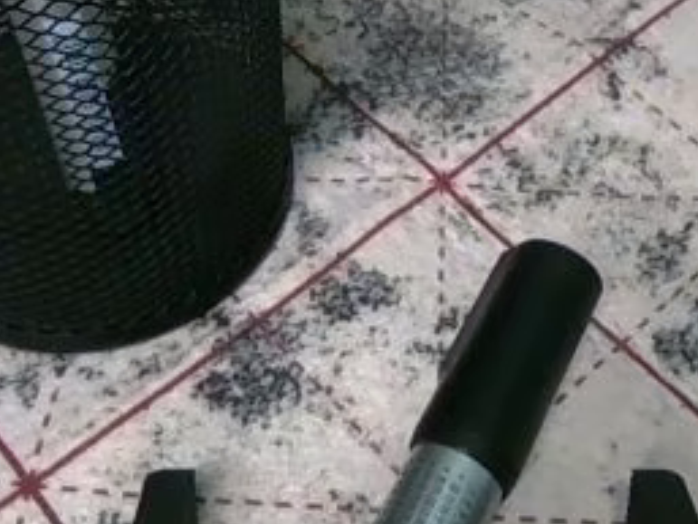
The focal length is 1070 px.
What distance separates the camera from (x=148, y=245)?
0.615ft

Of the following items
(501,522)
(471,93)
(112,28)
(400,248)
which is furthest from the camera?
(471,93)

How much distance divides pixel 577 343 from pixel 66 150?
9.8 centimetres

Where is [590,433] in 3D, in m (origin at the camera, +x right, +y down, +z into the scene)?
(0.044, 0.031, 0.199)

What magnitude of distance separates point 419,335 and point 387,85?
0.064 m

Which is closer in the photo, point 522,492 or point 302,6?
point 522,492

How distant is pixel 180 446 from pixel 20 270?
4.3 centimetres

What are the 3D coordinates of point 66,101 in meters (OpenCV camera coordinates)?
(-0.041, -0.023, 0.153)

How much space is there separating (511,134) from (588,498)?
3.24 inches

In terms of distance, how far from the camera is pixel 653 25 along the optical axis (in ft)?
0.830

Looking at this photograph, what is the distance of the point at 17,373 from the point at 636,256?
12.4cm

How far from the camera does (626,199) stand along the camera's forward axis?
22.6 centimetres

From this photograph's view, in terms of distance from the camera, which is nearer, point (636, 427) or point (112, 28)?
point (112, 28)

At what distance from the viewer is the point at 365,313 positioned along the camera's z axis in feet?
0.695

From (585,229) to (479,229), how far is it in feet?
0.072

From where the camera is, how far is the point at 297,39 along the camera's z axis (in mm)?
251

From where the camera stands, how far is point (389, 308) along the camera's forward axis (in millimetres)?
212

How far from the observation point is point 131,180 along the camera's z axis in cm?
17.2

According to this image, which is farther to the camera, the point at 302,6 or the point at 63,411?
the point at 302,6

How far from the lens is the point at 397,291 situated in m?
0.215

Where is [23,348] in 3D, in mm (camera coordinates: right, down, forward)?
(-62, 16, 206)

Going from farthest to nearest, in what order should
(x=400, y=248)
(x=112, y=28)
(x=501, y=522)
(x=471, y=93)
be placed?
(x=471, y=93)
(x=400, y=248)
(x=501, y=522)
(x=112, y=28)

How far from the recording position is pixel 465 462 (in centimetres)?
18.0
